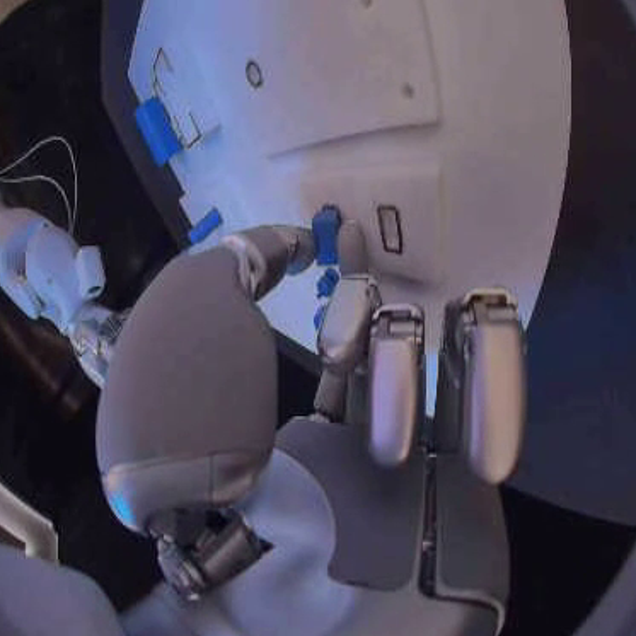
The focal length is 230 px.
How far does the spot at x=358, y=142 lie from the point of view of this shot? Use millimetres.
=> Depth: 95 mm.
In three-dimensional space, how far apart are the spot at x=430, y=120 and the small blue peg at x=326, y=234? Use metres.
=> Looks like 0.074 m.
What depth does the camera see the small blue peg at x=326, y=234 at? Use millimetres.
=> Approximately 127 mm.
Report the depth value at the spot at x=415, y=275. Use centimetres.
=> Roughly 11.9 cm.
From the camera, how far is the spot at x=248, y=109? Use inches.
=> 4.5 in, roughly.
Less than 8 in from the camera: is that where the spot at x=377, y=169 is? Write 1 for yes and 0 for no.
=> 1
